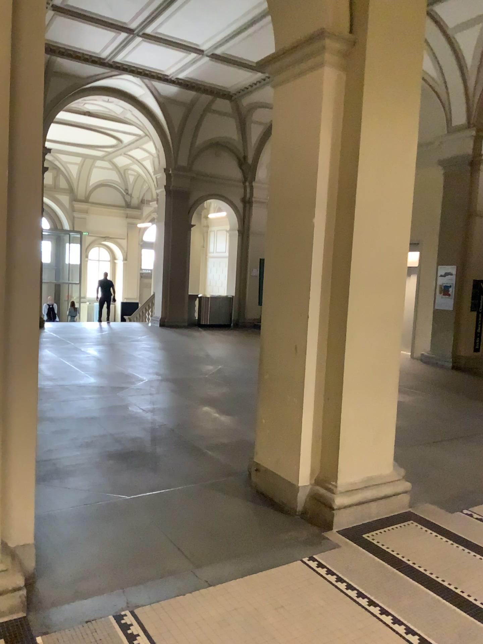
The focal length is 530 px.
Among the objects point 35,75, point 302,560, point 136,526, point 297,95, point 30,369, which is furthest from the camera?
point 297,95

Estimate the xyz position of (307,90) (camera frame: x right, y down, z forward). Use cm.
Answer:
(46, -154, 367)

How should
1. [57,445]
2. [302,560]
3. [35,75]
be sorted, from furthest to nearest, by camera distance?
[57,445], [302,560], [35,75]

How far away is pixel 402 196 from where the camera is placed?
3.76 metres

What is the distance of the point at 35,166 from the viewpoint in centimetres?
261

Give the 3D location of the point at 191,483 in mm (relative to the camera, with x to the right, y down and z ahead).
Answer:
(-387, 1317, 4188)

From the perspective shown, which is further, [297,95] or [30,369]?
[297,95]

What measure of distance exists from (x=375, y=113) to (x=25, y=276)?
244cm

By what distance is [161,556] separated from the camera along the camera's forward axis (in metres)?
3.08

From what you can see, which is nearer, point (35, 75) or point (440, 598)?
point (35, 75)

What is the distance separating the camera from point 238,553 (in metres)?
3.13

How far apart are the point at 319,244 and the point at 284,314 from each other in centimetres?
57

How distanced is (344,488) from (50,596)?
1.95 meters

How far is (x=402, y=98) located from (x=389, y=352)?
1742 millimetres

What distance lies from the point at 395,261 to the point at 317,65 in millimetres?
1427

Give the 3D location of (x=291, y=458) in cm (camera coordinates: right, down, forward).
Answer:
(37, 102, 381)

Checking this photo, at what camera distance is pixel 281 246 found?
3.87 meters

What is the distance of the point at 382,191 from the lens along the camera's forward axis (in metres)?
3.64

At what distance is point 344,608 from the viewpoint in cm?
265

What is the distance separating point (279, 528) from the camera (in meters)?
3.49

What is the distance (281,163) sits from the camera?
388 centimetres

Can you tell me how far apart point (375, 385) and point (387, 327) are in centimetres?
41

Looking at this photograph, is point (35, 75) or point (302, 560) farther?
point (302, 560)
